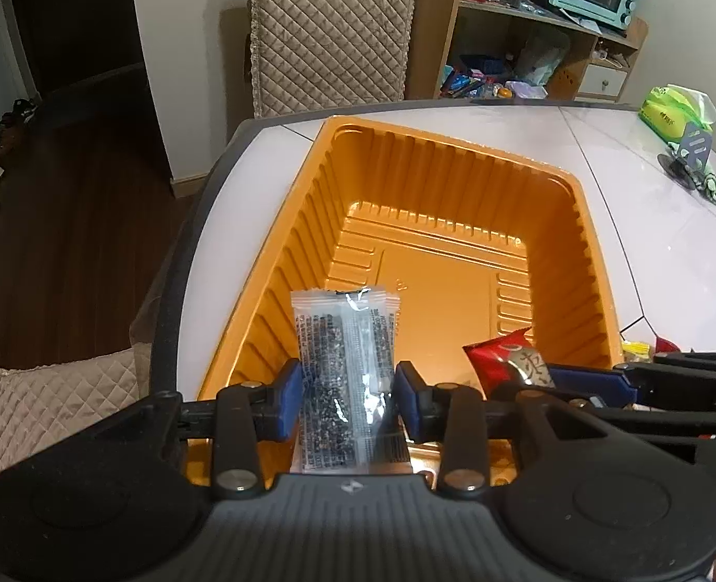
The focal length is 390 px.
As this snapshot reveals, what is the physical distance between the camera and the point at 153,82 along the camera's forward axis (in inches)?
37.96

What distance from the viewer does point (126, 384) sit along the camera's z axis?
52.1 centimetres

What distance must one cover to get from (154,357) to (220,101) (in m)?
1.154

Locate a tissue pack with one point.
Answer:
(679, 109)

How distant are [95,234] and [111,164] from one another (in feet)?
1.415

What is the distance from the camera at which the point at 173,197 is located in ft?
4.362

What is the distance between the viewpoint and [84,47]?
162.7 cm

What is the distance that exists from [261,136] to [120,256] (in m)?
1.063

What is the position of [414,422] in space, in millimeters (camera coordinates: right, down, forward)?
(17, 38, 108)

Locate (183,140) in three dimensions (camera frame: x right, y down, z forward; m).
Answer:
(-0.608, -0.518, 1.179)

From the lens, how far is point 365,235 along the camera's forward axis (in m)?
0.303

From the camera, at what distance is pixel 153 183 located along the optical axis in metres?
1.364

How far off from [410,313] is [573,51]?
127.6 cm

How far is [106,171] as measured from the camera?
1388mm

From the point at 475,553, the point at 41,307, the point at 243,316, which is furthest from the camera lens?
the point at 41,307

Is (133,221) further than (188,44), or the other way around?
(133,221)

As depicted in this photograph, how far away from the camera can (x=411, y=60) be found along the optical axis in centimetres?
93.8

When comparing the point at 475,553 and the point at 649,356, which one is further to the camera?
the point at 649,356

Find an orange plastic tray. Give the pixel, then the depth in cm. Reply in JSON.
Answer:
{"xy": [319, 189], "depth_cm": 25.1}
